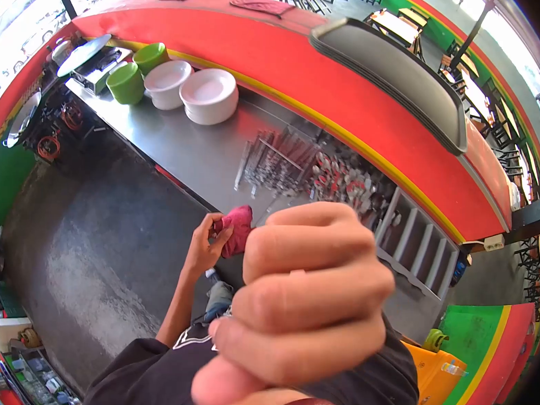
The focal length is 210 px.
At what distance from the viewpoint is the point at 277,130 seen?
0.83m

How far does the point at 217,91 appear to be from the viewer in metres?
0.74

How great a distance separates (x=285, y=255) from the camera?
70 millimetres

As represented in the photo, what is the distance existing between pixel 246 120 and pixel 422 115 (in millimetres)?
713

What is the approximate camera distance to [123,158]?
5.188 feet

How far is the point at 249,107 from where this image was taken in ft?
3.04

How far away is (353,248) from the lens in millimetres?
77

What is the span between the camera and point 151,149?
86.2cm

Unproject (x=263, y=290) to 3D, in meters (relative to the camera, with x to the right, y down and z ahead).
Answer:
(-0.002, 0.026, 0.058)

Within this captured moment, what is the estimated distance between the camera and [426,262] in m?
0.66

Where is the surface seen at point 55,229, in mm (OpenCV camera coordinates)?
(-2199, 279, 1292)

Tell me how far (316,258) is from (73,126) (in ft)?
7.73

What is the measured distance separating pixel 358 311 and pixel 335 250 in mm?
25

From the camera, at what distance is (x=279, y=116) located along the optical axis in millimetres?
882

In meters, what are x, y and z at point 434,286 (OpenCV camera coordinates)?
(0.718, 0.351, 0.639)

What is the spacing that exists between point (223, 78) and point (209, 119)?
19.7 cm
